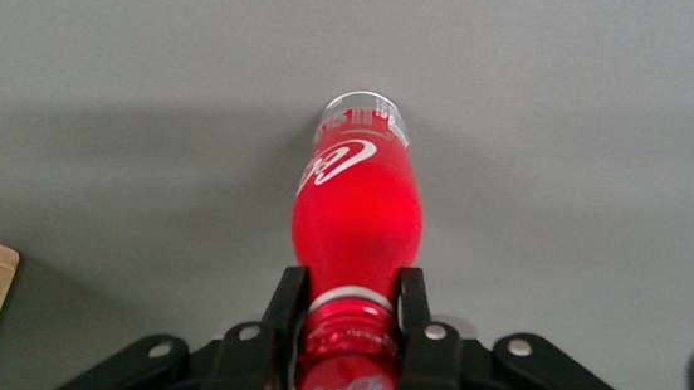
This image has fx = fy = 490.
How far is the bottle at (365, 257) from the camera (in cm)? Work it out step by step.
Real span ≈ 3.8 cm
Endpoints: (298, 257), (415, 257)
Apparent span = 415 − 298 = 117 px
Depth = focal length × real span ÷ apparent span = 490 × 3.8 ÷ 117 = 15.9 cm
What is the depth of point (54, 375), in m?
0.33
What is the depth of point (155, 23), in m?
0.27
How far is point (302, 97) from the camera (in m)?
0.28
